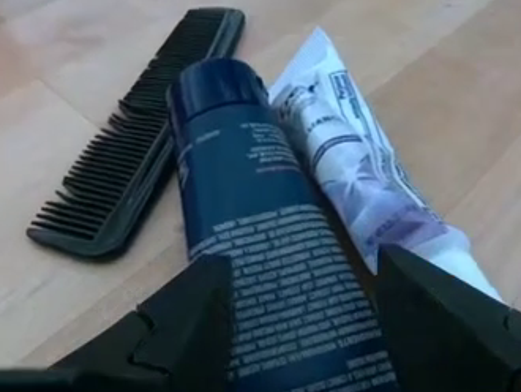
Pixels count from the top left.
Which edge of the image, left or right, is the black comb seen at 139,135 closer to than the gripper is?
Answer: Left.
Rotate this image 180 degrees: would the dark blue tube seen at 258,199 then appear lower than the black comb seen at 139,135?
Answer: No.
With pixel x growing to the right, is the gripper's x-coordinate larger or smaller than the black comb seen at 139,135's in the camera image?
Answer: Larger.
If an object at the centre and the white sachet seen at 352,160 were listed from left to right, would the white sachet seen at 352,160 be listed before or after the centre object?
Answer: After.
